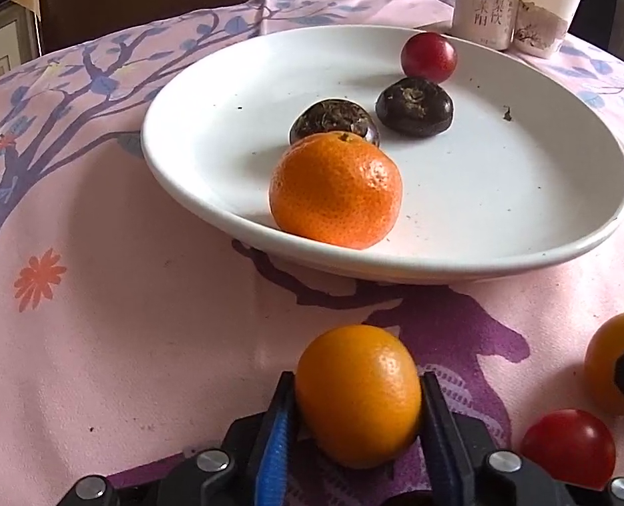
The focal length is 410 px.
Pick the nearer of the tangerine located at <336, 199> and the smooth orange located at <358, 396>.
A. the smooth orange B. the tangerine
A.

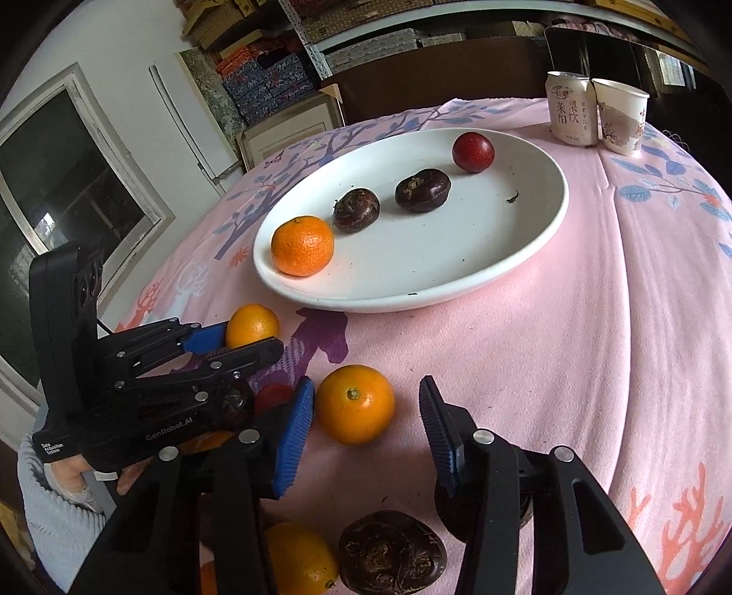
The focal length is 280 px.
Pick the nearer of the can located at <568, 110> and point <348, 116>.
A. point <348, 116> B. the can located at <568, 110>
B.

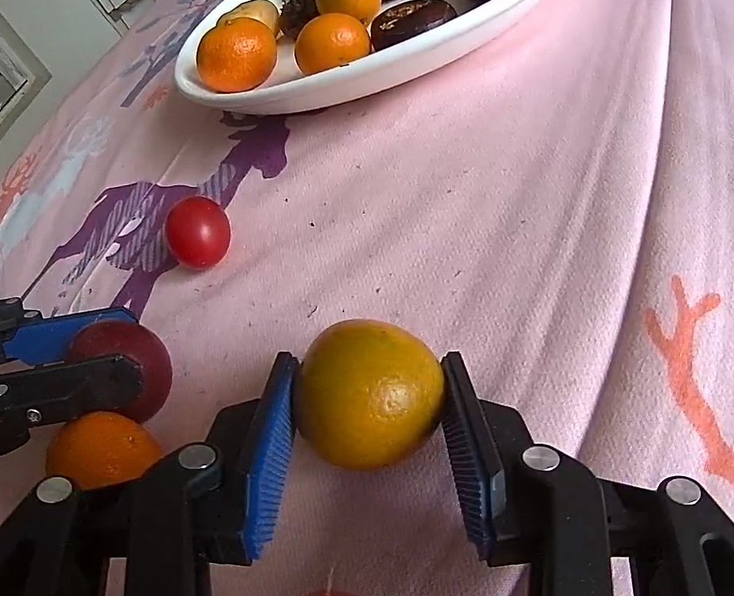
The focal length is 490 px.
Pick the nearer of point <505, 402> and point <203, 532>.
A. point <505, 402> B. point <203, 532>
B.

